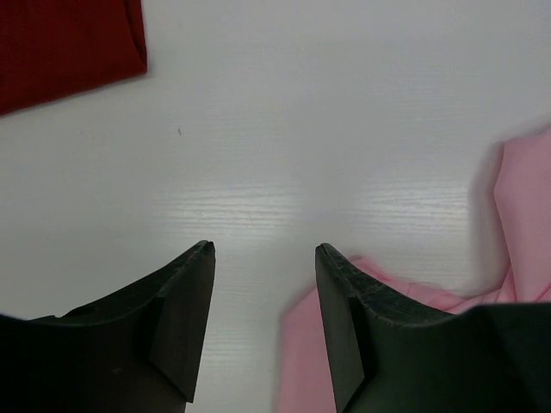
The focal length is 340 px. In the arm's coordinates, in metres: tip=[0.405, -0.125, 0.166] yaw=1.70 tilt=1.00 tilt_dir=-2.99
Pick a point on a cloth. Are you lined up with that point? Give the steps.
Cloth: at (523, 187)
Going straight down, the gripper lands at: (278, 247)
Offset right in the picture ≈ 0.206 m
Offset up in the picture ≈ 0.048 m
Picture right, in the arm's axes = (cos(yaw), sin(yaw)) = (cos(1.70), sin(1.70)) = (-0.129, 0.992)
Picture up, in the arm's axes = (-sin(yaw), cos(yaw)) = (-0.992, -0.129)
Move = offset right × picture right + offset up × picture up = 0.206 × (-0.129, 0.992) + 0.048 × (-0.992, -0.129) = (-0.074, 0.198) m
Target = tip + move = (0.405, -0.125) + (-0.074, 0.198) = (0.331, 0.073) m
Length of the move = √((-0.074)² + 0.198²) = 0.211 m
Lined up (within 0.02 m)? 0.211 ≥ 0.02, so no
